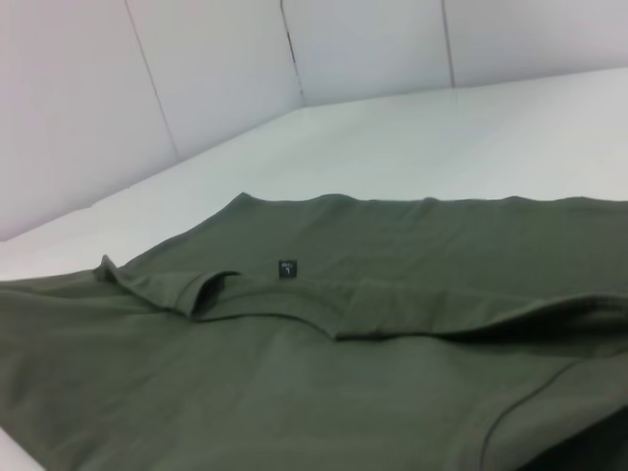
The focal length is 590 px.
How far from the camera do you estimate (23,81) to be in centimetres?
88.1

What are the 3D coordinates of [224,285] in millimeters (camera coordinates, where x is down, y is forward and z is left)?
(39, 497, 80)

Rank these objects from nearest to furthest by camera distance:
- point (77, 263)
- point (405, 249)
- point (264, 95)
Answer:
point (405, 249) → point (77, 263) → point (264, 95)

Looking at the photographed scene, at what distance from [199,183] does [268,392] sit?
628mm

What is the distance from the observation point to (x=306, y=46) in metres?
1.272

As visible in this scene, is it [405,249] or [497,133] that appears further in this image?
[497,133]

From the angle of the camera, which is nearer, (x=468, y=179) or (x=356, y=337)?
(x=356, y=337)

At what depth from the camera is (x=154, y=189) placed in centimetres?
97.2

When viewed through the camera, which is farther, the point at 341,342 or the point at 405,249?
the point at 405,249

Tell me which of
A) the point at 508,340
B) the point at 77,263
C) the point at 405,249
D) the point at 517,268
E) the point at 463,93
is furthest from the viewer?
the point at 463,93

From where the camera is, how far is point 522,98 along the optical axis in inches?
37.25

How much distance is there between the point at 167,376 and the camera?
0.407 metres

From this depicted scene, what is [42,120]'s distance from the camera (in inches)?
35.91

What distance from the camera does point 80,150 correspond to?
0.966 meters

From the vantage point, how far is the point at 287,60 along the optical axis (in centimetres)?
129.6

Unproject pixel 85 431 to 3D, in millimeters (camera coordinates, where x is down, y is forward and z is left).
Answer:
(119, 369, 144)

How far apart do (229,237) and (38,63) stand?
19.01 inches

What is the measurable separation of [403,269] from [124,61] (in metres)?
0.731

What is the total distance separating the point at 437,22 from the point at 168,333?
0.847 meters

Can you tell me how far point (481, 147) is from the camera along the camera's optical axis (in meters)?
0.755

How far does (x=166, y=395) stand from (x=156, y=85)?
792 millimetres

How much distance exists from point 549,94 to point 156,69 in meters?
0.658

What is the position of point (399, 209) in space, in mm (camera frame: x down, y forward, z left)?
(-29, 605, -81)
